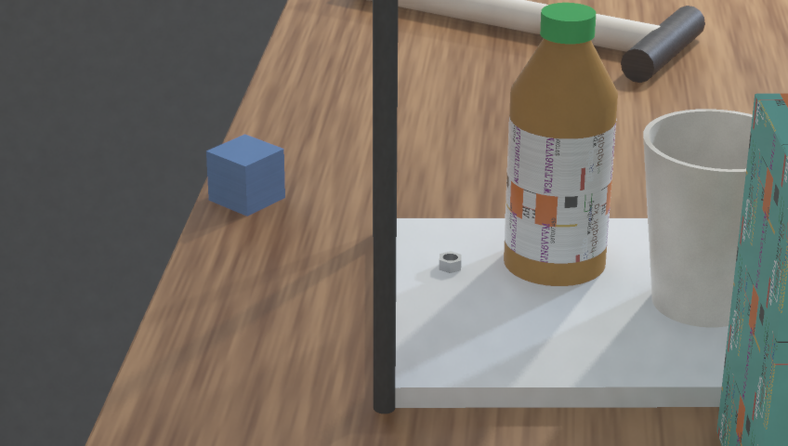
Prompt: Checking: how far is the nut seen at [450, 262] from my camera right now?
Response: 96.7 centimeters

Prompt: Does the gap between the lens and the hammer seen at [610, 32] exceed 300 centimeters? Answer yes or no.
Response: No

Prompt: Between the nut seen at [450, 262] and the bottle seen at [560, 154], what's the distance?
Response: 9.7 centimeters

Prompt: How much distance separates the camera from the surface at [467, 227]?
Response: 102.1 centimeters

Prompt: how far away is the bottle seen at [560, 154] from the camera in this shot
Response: 91.9 centimeters

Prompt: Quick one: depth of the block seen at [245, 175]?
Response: 104.7 centimeters

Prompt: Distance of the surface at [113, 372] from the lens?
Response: 217.3 centimeters

